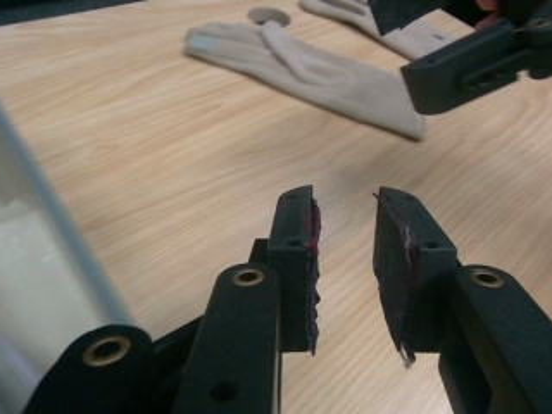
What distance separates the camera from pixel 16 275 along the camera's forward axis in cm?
21.5

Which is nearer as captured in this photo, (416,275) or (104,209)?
(416,275)

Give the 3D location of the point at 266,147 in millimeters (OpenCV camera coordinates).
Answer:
(-7, -48, 301)

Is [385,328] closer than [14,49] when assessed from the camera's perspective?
Yes

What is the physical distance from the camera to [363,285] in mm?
233

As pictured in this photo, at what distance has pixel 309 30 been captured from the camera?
0.429 m

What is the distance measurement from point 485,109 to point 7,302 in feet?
1.385

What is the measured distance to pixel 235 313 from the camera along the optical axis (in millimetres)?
64

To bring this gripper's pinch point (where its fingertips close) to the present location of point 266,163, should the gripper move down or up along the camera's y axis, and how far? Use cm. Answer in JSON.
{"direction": "up", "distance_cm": 4.0}

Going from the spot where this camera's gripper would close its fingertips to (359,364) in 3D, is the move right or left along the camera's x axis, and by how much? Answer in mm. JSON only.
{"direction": "right", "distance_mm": 26}

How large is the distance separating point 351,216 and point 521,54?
0.155 m

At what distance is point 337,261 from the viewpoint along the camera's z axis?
0.243 m

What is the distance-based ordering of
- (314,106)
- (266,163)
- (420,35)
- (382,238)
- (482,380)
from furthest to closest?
(420,35) > (314,106) > (266,163) > (382,238) > (482,380)

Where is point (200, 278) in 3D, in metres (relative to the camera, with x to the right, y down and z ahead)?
(-0.044, 0.043, 0.227)

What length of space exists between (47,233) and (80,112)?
11.4cm

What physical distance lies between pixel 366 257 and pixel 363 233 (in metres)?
0.020

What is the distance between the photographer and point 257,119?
32.1 centimetres

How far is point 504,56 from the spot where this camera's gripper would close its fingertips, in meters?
0.094

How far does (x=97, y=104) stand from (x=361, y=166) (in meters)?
0.218

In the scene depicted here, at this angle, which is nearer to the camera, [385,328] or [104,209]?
[385,328]

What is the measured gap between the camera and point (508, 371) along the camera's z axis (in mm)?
49

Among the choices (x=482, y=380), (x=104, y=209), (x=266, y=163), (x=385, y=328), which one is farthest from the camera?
(x=266, y=163)

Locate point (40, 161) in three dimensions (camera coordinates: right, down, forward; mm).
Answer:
(-160, -31, 269)

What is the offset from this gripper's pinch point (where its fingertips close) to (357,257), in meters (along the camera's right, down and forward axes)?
(0.034, 0.027, 0.135)

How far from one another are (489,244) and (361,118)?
0.495 feet

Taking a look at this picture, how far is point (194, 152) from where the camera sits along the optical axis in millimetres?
289

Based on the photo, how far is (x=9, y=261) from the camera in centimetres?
21.9
